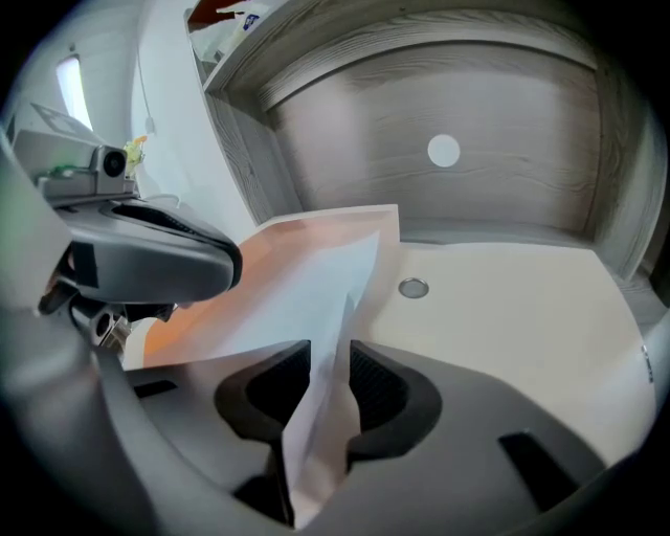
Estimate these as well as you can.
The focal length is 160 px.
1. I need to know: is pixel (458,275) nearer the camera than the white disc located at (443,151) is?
Yes.
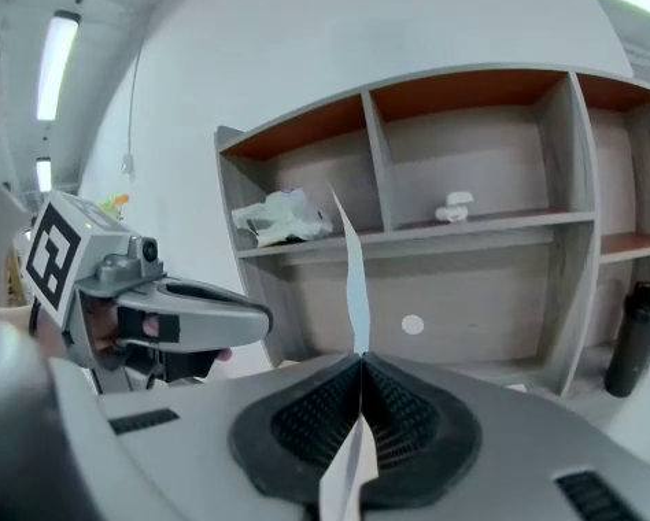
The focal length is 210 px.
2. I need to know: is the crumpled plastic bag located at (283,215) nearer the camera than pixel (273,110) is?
Yes.
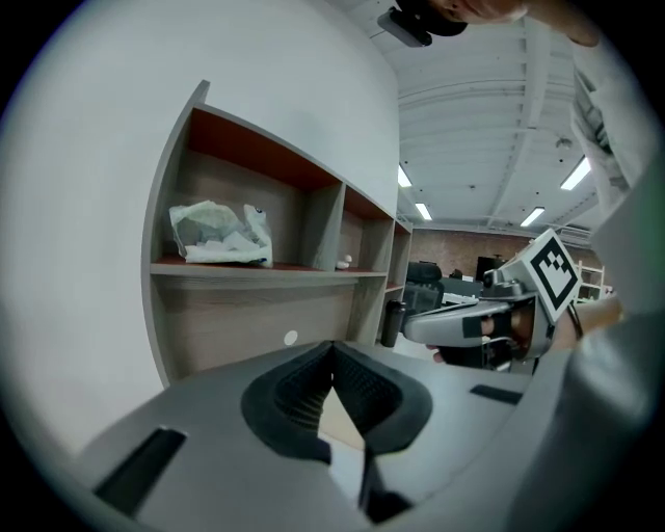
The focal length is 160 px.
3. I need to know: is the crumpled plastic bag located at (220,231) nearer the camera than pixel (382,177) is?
Yes.
